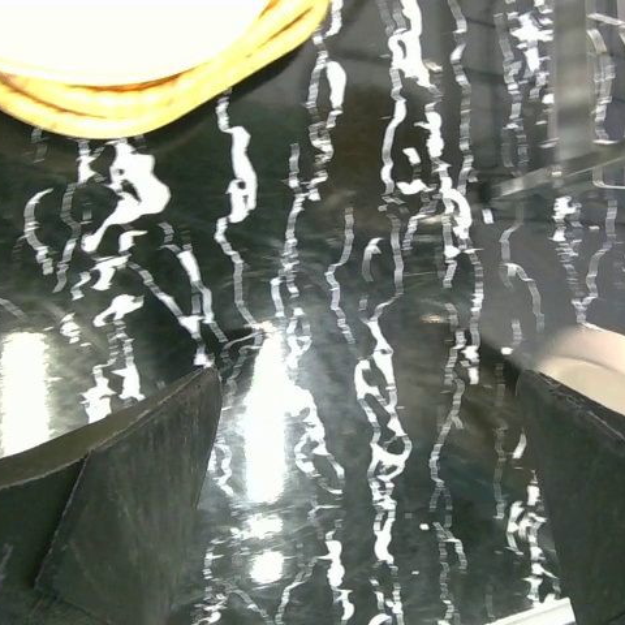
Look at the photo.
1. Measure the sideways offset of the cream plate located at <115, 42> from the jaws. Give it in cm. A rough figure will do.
10 cm left
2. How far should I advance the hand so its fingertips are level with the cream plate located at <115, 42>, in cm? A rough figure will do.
11 cm
